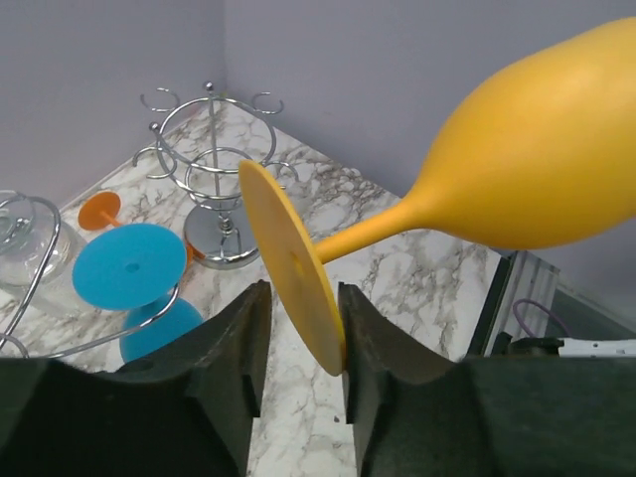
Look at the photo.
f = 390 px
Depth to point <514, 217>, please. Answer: 13.6 cm
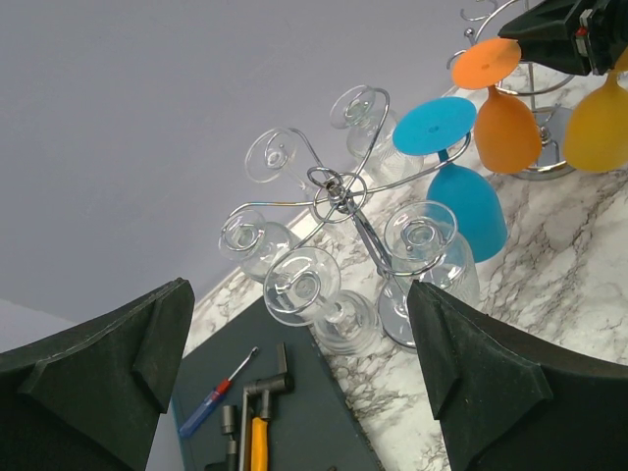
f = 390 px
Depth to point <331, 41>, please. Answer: 65.1 cm
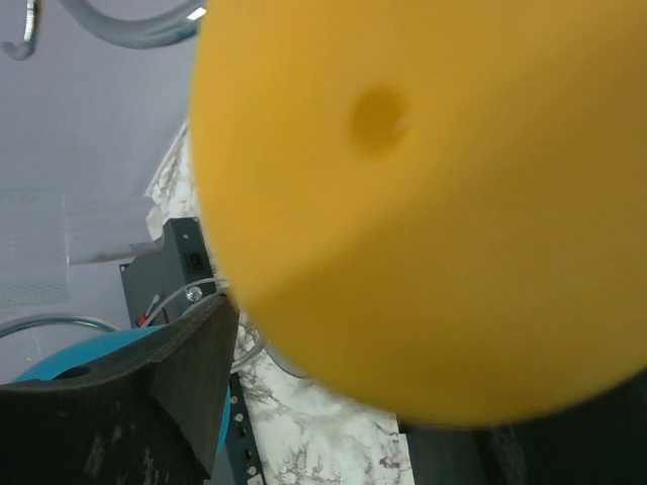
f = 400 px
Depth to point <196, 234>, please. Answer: 58.9 cm
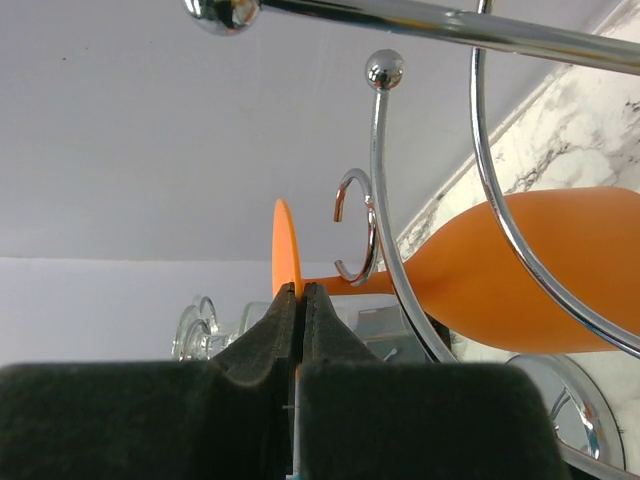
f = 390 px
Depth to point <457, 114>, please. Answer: 48.5 cm
